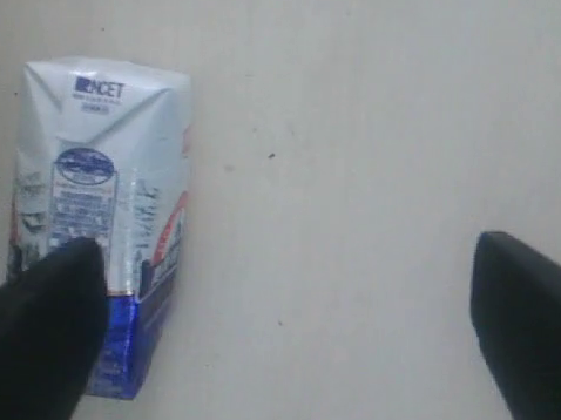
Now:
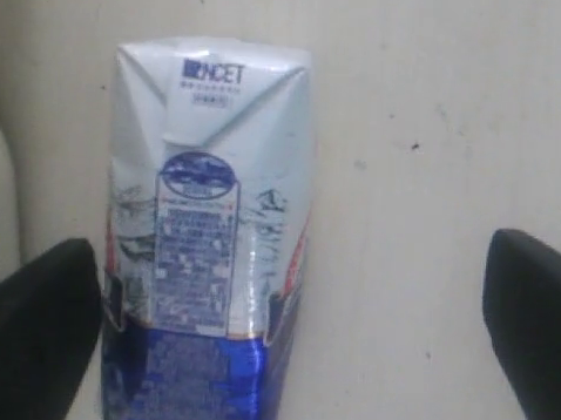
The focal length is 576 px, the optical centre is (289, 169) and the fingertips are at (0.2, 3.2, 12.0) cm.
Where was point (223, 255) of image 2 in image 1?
[104, 229]
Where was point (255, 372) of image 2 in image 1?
[129, 322]
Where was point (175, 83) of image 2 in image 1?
[68, 95]
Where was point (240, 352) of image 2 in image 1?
[116, 306]
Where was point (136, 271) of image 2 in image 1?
[34, 240]
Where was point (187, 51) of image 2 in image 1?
[79, 70]
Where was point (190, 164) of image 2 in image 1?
[79, 157]
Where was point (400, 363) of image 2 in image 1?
[260, 331]
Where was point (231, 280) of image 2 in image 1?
[110, 249]
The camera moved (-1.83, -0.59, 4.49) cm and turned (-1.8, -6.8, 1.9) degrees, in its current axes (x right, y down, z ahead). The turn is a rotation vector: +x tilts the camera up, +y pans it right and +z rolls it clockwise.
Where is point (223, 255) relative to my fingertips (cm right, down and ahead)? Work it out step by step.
In image 1: (104, 229)
Lens distortion: small
With the camera's turn undone = (104, 229) rotated by (1.8, 6.8, -1.9) degrees = (179, 214)
Parallax in x = 179 - 223 = -44 px
Pixels from centre = 179 - 289 = -110 px
Depth = (focal length * move right - pixels from centre * move ahead) / parallax = (576 * (-1.83) - (-110) * 4.49) / (-44) = (-1054.08 - (-493.9)) / (-44) = -560.18 / (-44) = 12.7 cm
Right of the camera = (x - centre x) * depth / focal length = (223 - 289) * 12.7 / 576 = -1.5 cm
Down from the camera = (y - centre y) * depth / focal length = (255 - 169) * 12.7 / 576 = 1.9 cm
From the fingertips = (right, down, depth) - fingertips = (-1.5, 1.9, 12.7) - (0.2, 3.2, 12.0) = (-1.7, -1.3, 0.7) cm
If I closed now, would that point be between the fingertips? maybe
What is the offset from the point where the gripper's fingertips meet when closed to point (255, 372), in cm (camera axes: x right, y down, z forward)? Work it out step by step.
In image 1: (129, 322)
Lens distortion: small
With the camera's turn undone = (129, 322) rotated by (1.8, 6.8, -1.9) degrees = (206, 303)
Parallax in y = 303 - 372 = -69 px
Pixels from centre = 303 - 169 = 134 px
Depth = (focal length * move down - pixels from centre * move ahead) / parallax = (576 * (-0.59) - 134 * 4.49) / (-69) = (-339.84 - 601.66) / (-69) = -941.5 / (-69) = 13.6 cm
Right of the camera = (x - centre x) * depth / focal length = (255 - 289) * 13.6 / 576 = -0.8 cm
Down from the camera = (y - centre y) * depth / focal length = (372 - 169) * 13.6 / 576 = 4.8 cm
From the fingertips = (right, down, depth) - fingertips = (-0.8, 4.8, 13.6) - (0.2, 3.2, 12.0) = (-1.0, 1.6, 1.6) cm
If I closed now, would that point be between the fingertips? no
